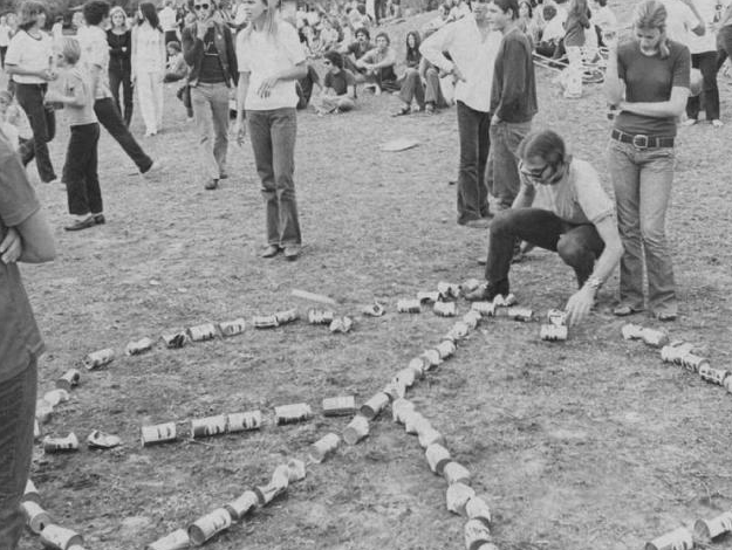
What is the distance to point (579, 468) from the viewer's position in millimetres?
4872

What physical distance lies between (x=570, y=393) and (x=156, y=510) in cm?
248

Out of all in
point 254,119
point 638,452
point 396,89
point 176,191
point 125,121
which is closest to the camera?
point 638,452

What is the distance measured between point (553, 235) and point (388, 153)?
685 cm

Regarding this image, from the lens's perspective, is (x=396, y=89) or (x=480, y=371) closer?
(x=480, y=371)

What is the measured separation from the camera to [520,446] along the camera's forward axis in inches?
203

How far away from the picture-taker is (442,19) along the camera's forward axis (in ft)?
71.2

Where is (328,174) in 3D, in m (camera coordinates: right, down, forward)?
(-0.48, -1.29, 12.81)

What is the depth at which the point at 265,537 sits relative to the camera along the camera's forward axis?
4.43 metres

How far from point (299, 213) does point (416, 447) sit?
19.0 feet

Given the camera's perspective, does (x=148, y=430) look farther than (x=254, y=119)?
No

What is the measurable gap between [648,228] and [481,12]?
10.8 ft

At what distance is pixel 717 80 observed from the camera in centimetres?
1462

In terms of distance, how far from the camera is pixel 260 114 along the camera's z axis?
845 centimetres

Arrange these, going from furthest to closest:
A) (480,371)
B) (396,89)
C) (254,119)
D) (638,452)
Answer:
1. (396,89)
2. (254,119)
3. (480,371)
4. (638,452)

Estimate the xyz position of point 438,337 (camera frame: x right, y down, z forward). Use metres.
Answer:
(0.51, 0.43, 6.86)

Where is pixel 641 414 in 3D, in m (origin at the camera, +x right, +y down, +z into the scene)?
(1.54, 0.79, 5.48)

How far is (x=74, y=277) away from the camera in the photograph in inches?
343

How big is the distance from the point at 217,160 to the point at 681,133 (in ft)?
20.4

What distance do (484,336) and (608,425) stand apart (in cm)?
164

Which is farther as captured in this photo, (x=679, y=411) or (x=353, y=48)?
(x=353, y=48)

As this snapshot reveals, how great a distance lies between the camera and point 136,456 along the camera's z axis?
5.34m

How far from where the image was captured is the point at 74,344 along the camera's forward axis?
713cm
